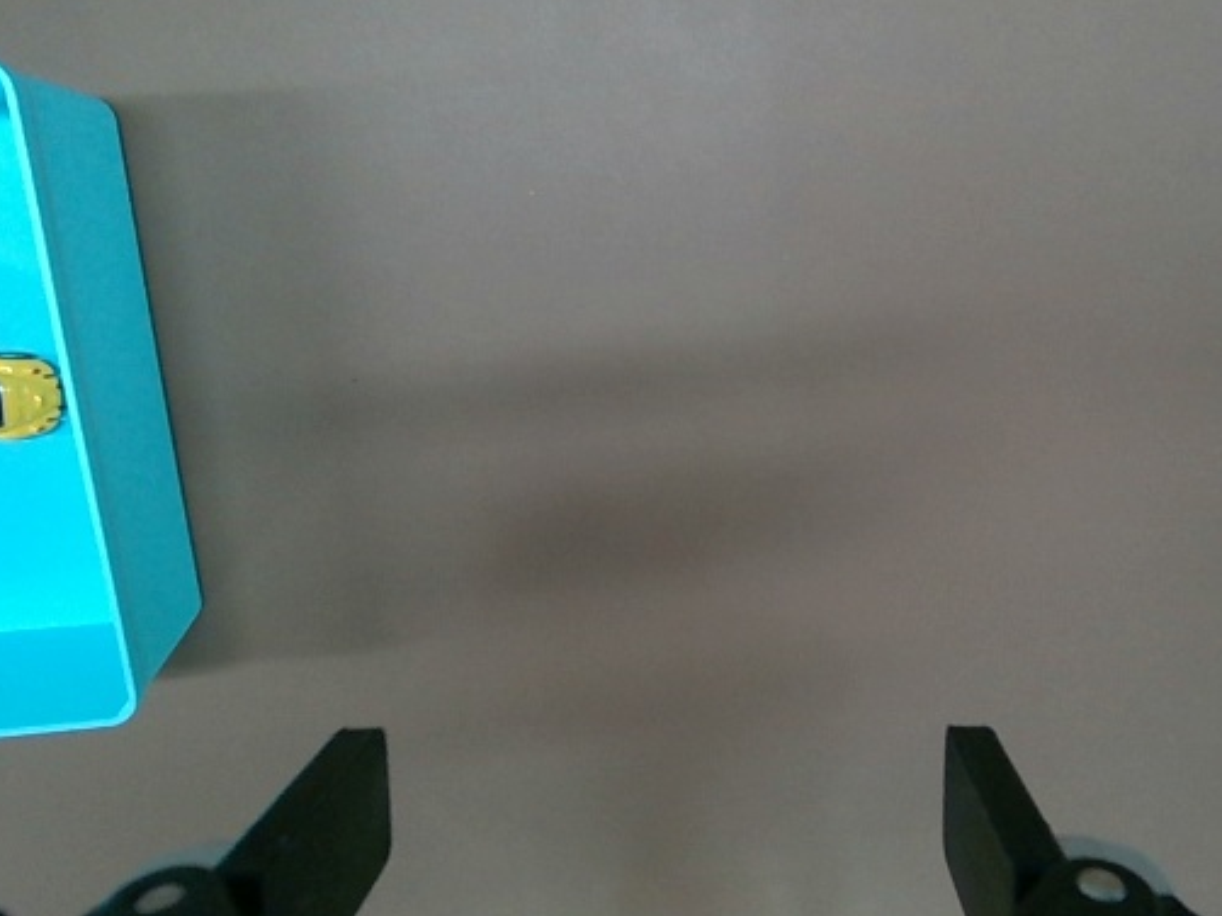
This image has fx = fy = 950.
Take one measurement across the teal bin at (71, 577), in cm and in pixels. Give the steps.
Actual size ≈ 31.5 cm
Edge pixels: (72, 93), (72, 727)
Apparent size = 727 - 93 = 634 px
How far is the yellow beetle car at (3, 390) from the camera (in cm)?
51.5
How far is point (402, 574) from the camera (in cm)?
57.6
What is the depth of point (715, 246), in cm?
54.9
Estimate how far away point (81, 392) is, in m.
0.44
